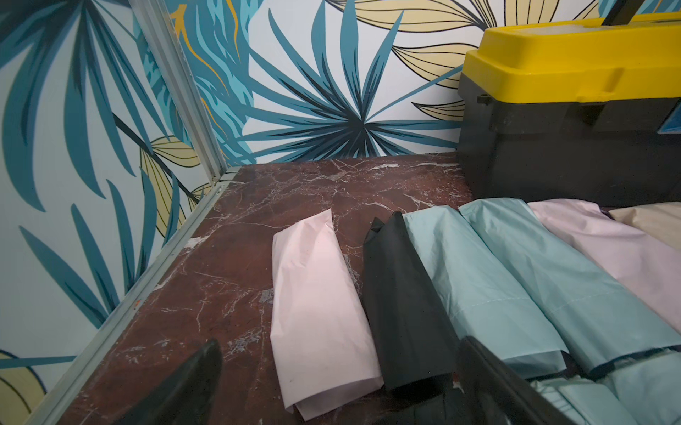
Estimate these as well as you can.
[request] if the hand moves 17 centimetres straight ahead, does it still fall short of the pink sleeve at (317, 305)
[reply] No
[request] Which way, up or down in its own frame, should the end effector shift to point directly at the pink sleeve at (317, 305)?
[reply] Down
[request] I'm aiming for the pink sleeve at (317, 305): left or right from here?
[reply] left
